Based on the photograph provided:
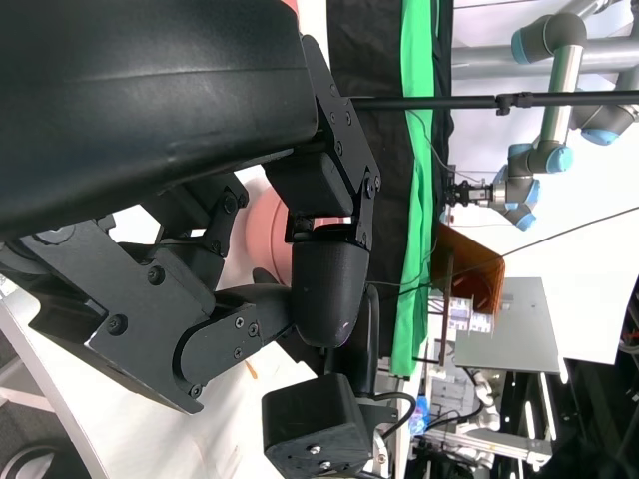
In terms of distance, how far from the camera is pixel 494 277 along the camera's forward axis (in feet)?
3.619

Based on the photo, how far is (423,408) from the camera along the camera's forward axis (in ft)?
5.056

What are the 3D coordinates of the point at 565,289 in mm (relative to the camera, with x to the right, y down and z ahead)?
(1256, 263, 2049)

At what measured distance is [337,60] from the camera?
79.1 centimetres

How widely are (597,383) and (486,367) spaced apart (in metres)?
4.152

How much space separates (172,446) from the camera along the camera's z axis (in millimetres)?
291

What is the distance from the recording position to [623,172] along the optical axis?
1.728m

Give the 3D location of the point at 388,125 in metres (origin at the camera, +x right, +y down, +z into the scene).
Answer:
(0.138, -0.247, 0.854)

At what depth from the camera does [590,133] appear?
1496mm

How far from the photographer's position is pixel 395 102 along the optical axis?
793 mm

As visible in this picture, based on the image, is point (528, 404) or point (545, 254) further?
point (528, 404)

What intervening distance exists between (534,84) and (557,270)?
95.2cm

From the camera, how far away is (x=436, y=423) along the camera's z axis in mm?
2560

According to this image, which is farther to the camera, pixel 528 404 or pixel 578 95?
pixel 528 404

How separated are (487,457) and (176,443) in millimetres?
2859

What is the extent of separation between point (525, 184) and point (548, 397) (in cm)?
445.6

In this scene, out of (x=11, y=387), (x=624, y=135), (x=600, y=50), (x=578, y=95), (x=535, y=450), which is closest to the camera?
(x=578, y=95)

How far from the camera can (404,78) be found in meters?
0.786

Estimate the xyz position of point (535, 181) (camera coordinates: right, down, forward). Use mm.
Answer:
(652, -181, 1217)

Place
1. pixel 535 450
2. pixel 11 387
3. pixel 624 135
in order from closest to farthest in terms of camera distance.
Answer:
pixel 11 387 < pixel 624 135 < pixel 535 450

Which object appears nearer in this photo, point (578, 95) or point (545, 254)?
point (578, 95)

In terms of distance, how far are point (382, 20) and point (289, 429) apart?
738mm

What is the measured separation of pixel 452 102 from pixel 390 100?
12.0 cm
